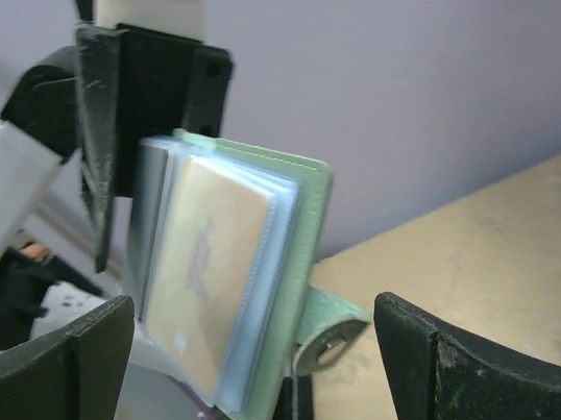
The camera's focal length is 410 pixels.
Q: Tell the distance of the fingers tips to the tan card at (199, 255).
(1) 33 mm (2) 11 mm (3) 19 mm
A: (1)
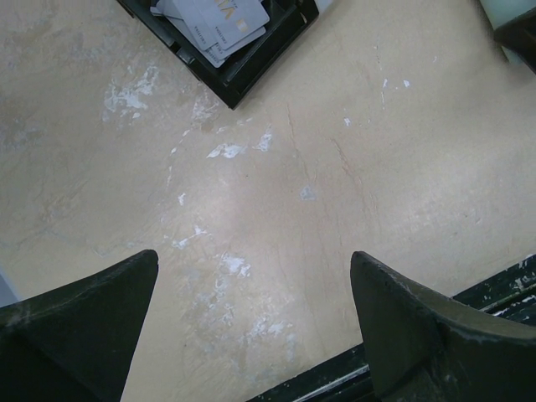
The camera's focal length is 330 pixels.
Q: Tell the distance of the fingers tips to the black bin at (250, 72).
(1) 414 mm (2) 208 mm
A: (2)
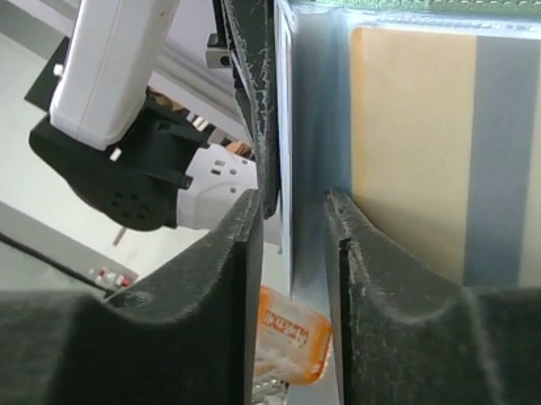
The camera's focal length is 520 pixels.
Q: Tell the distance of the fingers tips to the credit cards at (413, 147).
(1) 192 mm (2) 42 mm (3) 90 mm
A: (2)
